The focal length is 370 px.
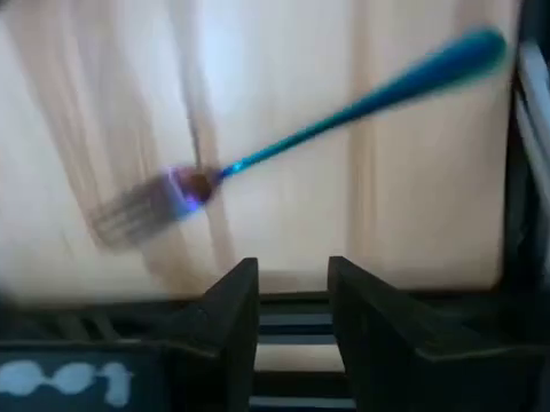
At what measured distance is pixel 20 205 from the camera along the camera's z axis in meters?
0.22

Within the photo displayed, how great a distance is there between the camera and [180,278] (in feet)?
0.74

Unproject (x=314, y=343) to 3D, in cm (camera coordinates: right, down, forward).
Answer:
(2.3, 8.1, 21.7)

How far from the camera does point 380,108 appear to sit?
0.626 ft

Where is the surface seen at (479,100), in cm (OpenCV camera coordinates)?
(10.2, -5.3, 18.7)

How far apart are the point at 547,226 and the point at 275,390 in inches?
6.96

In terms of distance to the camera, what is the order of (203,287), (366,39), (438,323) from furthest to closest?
(203,287)
(366,39)
(438,323)

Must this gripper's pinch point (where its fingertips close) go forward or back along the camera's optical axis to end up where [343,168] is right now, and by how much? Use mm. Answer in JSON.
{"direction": "forward", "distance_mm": 92}

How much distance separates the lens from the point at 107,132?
0.660ft

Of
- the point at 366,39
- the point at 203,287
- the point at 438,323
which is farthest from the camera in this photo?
the point at 203,287

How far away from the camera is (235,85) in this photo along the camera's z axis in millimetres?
191

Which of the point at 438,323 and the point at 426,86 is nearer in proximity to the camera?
the point at 438,323

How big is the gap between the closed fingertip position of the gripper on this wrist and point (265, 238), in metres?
0.11

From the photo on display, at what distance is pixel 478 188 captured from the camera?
0.20 metres

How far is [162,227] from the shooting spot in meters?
0.22

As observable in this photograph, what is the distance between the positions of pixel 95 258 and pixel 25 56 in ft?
0.39

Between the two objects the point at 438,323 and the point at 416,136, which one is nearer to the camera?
the point at 438,323

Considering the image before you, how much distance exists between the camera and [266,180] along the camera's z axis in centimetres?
20.5

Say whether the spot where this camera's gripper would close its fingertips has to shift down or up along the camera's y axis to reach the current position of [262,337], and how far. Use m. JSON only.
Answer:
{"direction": "down", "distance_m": 0.057}

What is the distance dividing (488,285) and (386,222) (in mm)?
72

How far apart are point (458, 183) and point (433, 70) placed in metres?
0.06

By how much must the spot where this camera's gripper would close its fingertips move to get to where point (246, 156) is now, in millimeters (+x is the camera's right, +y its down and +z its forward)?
(-22, -47, 92)

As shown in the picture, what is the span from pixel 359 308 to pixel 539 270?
0.17 m

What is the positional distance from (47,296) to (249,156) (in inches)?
6.49

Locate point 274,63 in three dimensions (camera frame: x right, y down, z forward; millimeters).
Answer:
(0, -72, 187)

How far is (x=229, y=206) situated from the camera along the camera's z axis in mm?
211

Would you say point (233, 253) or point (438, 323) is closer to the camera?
point (438, 323)
